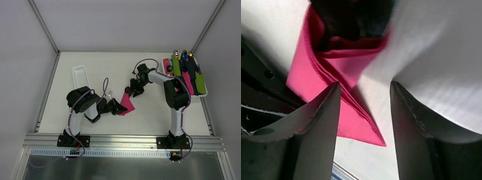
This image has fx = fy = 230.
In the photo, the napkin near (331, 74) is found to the left of the gripper.
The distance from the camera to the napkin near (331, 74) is 16 centimeters.
